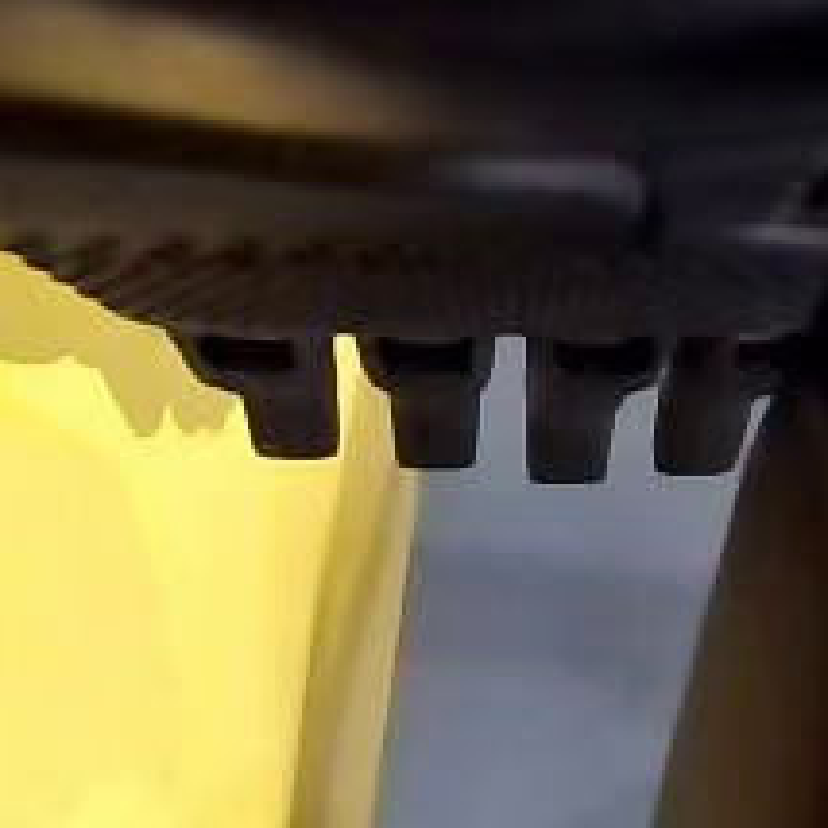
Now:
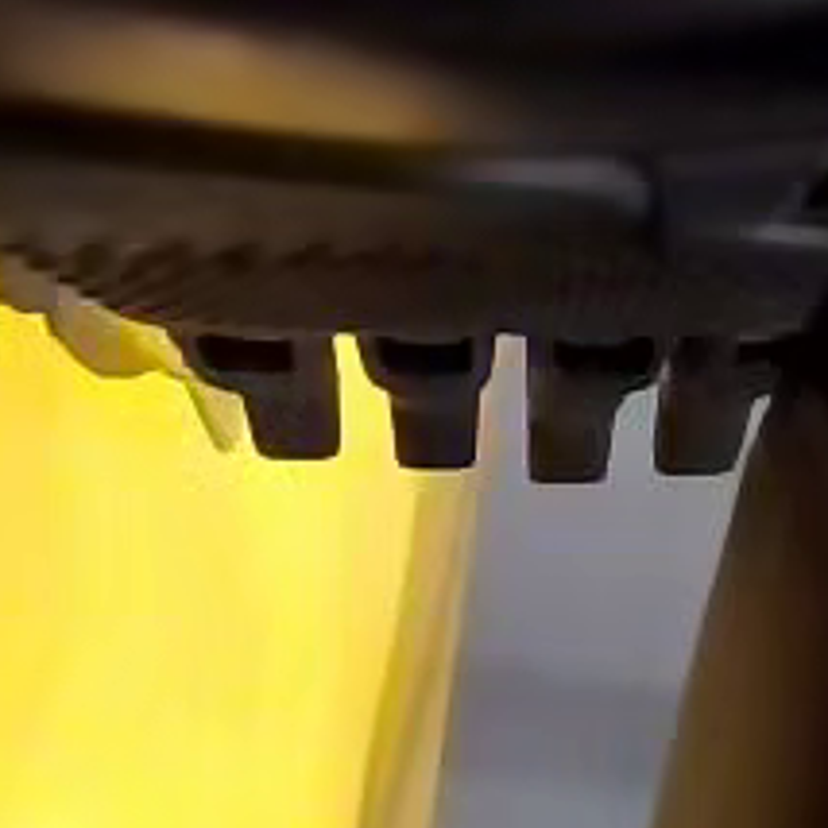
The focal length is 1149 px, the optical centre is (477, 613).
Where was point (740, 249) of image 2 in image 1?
on the gripper
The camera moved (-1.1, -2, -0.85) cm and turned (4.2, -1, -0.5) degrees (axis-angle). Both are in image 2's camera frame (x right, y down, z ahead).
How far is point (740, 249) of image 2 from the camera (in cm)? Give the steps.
Match in image 1: it moves with the camera, so can't triangulate
Estimated depth ≈ 5.6 cm
